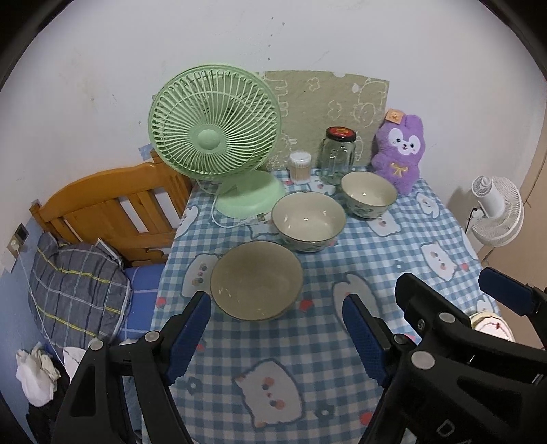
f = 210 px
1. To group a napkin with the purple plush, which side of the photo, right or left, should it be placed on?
Right.
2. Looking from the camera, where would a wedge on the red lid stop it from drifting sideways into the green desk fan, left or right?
Left.
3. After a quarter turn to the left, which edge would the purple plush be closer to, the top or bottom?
Top.
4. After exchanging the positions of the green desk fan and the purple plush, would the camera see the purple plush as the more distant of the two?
No.
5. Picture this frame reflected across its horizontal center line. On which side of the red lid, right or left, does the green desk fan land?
Left.
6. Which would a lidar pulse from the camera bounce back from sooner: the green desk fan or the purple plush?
The green desk fan.
